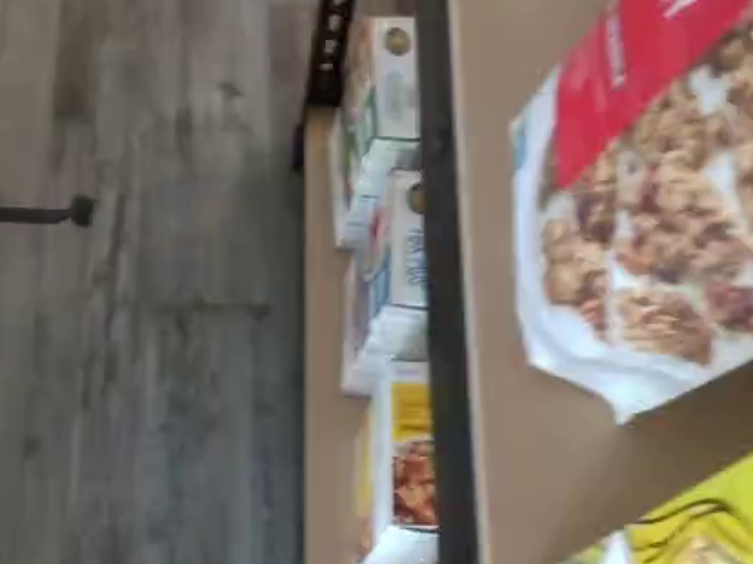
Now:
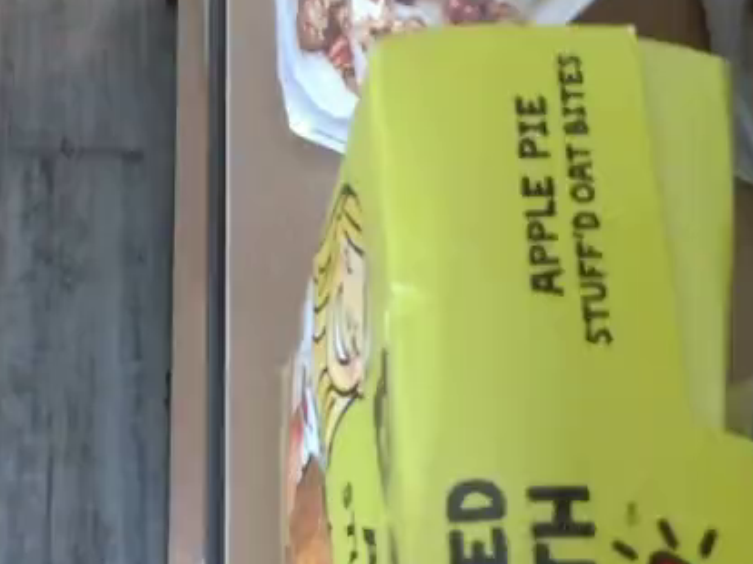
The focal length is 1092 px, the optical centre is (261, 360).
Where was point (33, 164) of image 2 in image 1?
[169, 321]
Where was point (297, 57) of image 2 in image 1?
[543, 307]
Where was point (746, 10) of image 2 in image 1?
out of view
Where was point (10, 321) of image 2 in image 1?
[147, 471]
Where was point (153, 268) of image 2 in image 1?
[282, 419]
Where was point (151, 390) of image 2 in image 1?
[282, 538]
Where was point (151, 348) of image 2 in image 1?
[281, 497]
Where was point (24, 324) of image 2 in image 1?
[161, 474]
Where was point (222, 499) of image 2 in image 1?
out of view
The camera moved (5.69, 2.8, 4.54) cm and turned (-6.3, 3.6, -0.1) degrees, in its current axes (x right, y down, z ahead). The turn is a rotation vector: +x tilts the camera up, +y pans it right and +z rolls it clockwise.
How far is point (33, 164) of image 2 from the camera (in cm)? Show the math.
Same point in image 1: (169, 321)
Lens distortion: small
Corrected for the turn = (169, 321) rotated by (6.3, -3.6, 0.1) degrees = (98, 199)
Disparity in x = 98 - 33 = 65 px
Pixels from centre = 98 - 261 = -163 px
Depth = (focal length * move right - pixels from centre * move ahead) / disparity = (1092 * 5.69 - (-163) * 4.54) / 65 = (6213.48 - (-740.02)) / 65 = 6953.5 / 65 = 107.0 cm
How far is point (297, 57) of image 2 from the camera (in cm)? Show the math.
Same point in image 1: (543, 307)
Lens distortion: small
Corrected for the turn = (543, 307) rotated by (6.3, -3.6, 0.1) degrees = (474, 188)
Disparity in x = 474 - 297 = 177 px
Pixels from centre = 474 - 261 = 213 px
Depth = (focal length * move right - pixels from centre * move ahead) / disparity = (1092 * 5.69 - 213 * 4.54) / 177 = (6213.48 - 967.02) / 177 = 5246.46 / 177 = 29.6 cm
